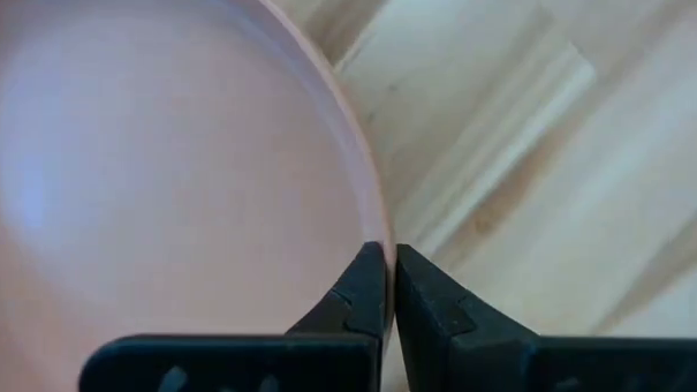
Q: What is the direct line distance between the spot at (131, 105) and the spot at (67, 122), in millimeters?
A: 26 millimeters
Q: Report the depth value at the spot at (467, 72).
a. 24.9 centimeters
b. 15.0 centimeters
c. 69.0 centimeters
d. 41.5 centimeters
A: b
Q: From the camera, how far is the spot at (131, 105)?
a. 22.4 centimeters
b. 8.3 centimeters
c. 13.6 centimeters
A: c
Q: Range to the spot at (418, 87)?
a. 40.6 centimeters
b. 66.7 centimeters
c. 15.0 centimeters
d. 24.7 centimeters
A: c
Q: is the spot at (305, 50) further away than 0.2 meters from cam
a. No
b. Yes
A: a
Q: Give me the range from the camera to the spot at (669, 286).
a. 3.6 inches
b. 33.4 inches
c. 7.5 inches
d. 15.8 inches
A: c
